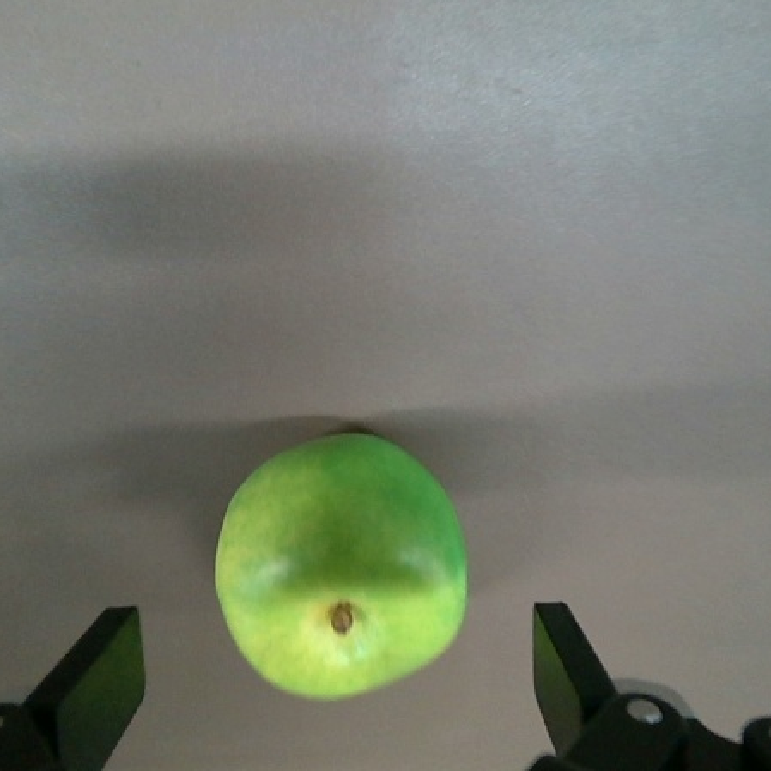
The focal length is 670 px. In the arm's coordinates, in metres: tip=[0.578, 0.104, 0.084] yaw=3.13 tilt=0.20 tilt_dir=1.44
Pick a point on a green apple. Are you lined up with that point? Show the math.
Green apple: pixel (340, 545)
Spot straight below the gripper: (343, 564)
Error right in the picture ≈ 0.000 m
Error up in the picture ≈ 0.005 m
Picture right, in the arm's axes = (cos(yaw), sin(yaw)) = (cos(3.13), sin(3.13)) = (-1.000, 0.012)
Picture up, in the arm's axes = (-sin(yaw), cos(yaw)) = (-0.012, -1.000)
Move = error right * picture right + error up * picture up = 0.000 * (-1.000, 0.012) + 0.005 * (-0.012, -1.000) = (0.000, -0.005) m
Target = tip + move = (0.578, 0.104) + (0.000, -0.005) = (0.578, 0.099) m
Distance to move = sqrt(0.000^2 + (-0.005)^2) = 0.005 m
Lined up (within 0.02 m)? 0.005 < 0.02, so yes
